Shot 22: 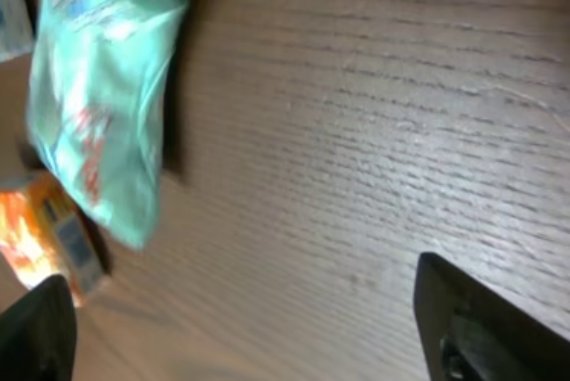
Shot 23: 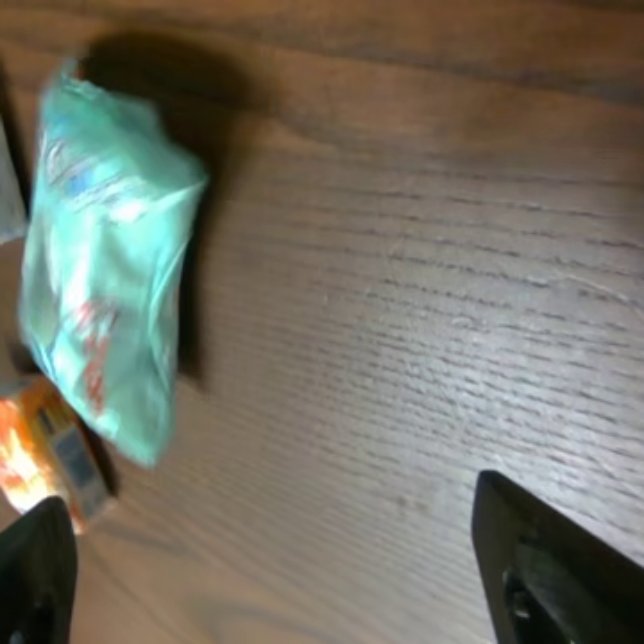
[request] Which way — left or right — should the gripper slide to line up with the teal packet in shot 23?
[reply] left
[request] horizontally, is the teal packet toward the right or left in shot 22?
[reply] left
